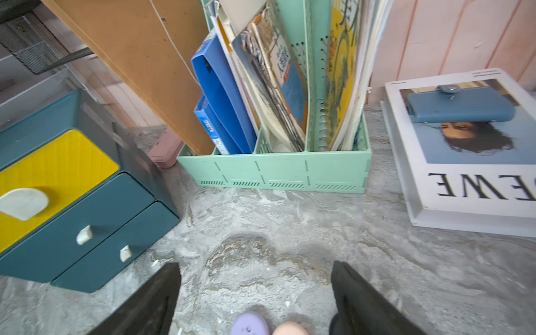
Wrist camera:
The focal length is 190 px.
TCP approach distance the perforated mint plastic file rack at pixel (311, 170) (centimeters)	19
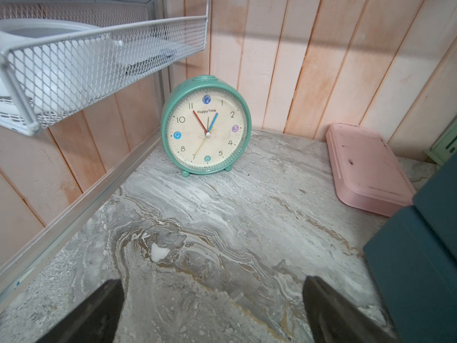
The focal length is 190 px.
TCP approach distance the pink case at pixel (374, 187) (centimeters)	15
